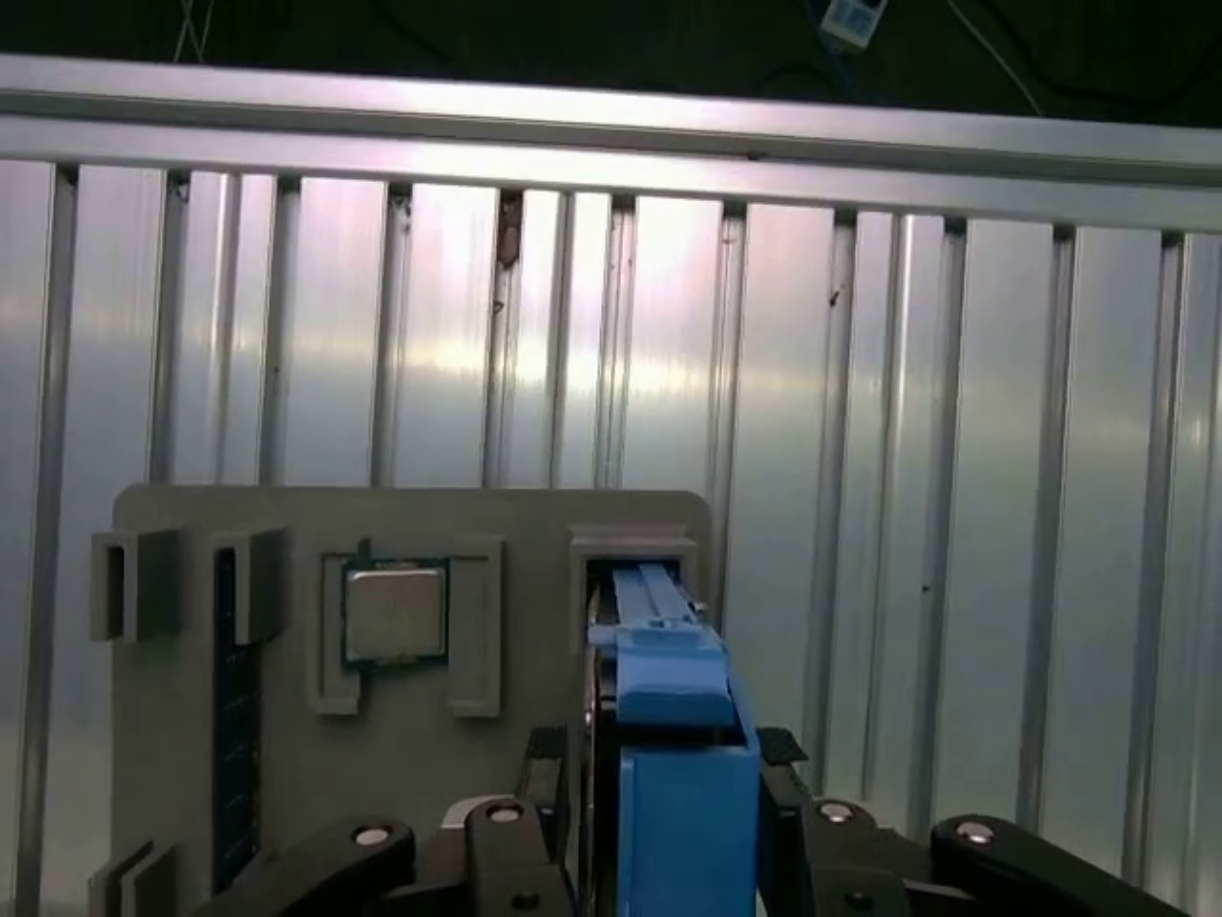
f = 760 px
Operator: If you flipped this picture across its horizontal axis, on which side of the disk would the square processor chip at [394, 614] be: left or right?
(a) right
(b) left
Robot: b
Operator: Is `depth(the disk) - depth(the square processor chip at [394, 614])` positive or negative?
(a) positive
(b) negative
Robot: b
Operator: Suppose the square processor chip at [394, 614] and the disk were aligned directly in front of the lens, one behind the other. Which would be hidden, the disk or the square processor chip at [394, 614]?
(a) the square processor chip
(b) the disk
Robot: a
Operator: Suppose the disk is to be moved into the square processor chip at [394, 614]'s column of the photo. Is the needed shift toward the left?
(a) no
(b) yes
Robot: b
